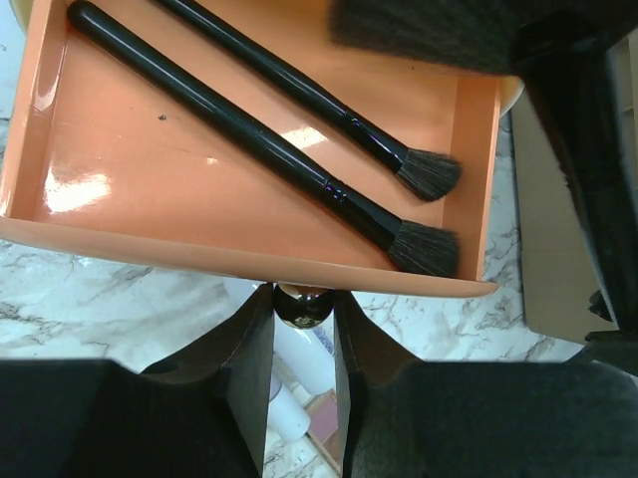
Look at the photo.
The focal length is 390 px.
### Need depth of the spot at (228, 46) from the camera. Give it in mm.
It's roughly 153 mm from the lens.

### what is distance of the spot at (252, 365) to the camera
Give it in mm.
Its depth is about 92 mm.

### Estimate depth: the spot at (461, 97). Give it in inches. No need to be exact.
Close to 8 in.

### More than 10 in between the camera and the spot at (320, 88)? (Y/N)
N

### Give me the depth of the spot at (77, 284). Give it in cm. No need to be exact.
About 28 cm from the camera.

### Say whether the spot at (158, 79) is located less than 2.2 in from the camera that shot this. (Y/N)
N

